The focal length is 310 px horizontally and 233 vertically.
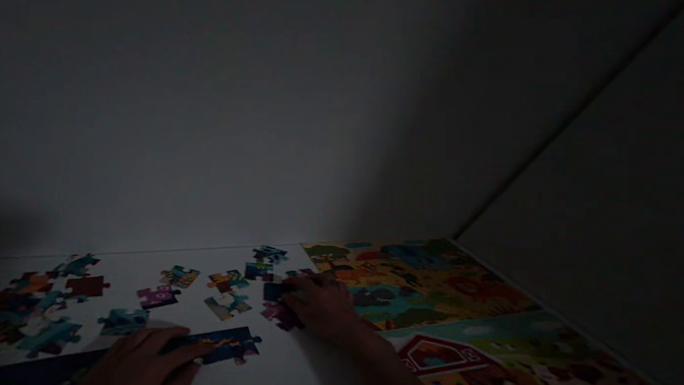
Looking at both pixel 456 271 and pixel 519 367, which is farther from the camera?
pixel 456 271

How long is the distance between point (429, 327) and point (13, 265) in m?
0.60

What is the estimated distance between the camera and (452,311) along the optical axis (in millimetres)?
474

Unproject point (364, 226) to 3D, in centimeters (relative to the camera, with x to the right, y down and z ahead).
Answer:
(4.0, 8.7, 61.4)

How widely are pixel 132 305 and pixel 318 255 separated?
1.038 ft

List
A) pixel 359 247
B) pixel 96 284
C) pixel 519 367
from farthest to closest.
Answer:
1. pixel 359 247
2. pixel 519 367
3. pixel 96 284

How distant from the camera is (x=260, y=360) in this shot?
0.29 metres

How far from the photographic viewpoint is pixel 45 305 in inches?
10.24

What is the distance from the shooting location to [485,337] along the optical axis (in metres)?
0.44

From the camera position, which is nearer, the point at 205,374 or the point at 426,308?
the point at 205,374

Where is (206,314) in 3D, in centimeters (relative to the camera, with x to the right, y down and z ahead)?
(-16.2, 19.8, 32.7)

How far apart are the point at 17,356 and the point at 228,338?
0.22 m

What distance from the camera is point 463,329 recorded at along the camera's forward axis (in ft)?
1.45

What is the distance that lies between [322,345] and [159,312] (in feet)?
0.67

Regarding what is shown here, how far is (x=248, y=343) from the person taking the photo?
0.30m

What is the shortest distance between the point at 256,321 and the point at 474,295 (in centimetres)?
36.2

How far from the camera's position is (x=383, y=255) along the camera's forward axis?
1.915ft

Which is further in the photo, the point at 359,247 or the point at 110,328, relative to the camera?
the point at 359,247

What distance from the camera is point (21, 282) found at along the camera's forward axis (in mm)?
282

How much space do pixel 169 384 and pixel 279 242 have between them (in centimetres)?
34.2

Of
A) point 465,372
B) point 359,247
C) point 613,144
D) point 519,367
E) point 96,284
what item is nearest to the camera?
point 96,284

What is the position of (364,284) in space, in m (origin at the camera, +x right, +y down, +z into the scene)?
(0.037, 0.185, 0.476)

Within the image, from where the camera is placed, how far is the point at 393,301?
0.46m
